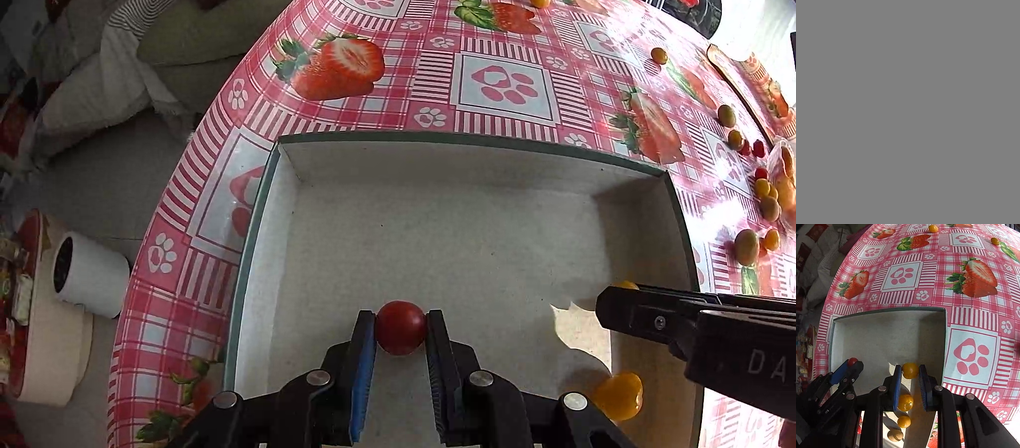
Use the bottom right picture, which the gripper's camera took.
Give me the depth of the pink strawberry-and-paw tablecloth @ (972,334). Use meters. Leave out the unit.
0.112
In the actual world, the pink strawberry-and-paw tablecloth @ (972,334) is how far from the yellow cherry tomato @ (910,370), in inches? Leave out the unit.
3.4
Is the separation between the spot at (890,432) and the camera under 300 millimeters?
yes
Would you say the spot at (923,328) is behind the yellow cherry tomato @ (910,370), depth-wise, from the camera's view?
yes
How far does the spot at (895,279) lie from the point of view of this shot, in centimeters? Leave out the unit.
17.7
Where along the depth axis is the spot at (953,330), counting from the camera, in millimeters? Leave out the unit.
124
